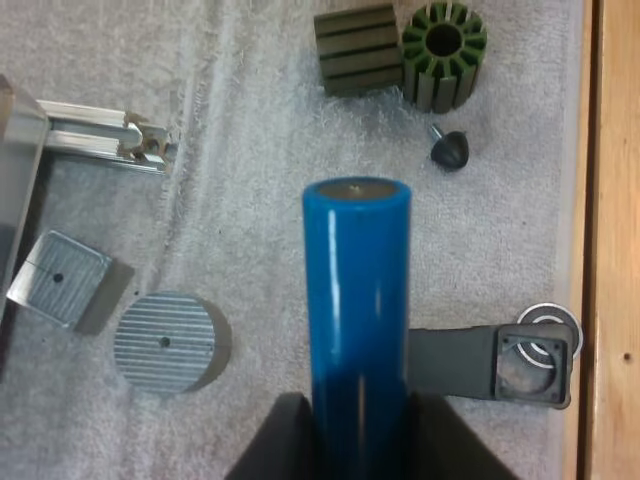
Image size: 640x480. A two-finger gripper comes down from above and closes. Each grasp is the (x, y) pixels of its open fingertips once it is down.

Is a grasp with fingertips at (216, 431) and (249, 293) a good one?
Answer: No

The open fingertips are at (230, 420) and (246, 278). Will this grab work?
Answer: No

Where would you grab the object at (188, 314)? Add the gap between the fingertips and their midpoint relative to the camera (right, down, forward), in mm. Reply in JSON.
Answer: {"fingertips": [[172, 415], [188, 274]], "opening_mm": 70, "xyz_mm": [-77, 47, 308]}

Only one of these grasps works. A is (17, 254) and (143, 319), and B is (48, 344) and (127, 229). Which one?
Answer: B

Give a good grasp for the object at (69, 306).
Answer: [[76, 219], [78, 354]]

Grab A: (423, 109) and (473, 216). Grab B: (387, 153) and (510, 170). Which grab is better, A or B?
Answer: B

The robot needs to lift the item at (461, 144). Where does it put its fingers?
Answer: [[410, 145], [488, 166]]

